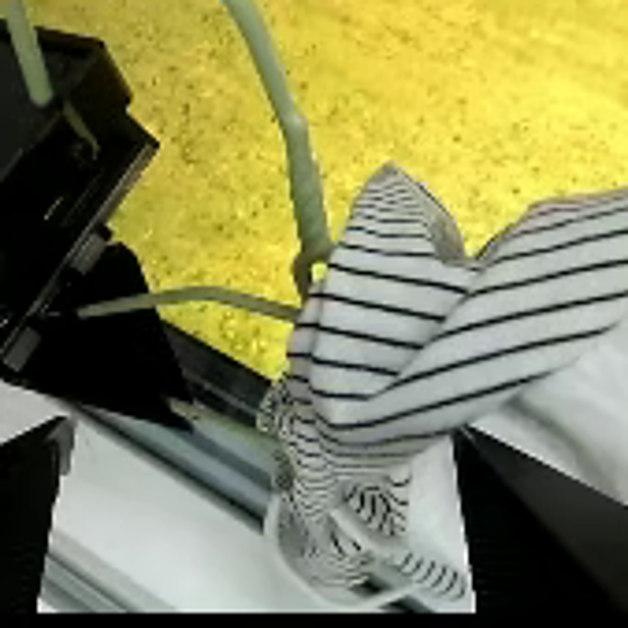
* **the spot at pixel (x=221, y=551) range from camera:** 456mm
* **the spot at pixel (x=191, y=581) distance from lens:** 459mm
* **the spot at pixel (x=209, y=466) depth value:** 464mm
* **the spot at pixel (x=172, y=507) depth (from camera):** 468mm
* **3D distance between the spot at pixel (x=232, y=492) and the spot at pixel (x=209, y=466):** 19mm
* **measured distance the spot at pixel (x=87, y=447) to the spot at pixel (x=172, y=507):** 64mm
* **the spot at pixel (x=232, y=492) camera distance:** 459mm
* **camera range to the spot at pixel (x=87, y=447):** 487mm
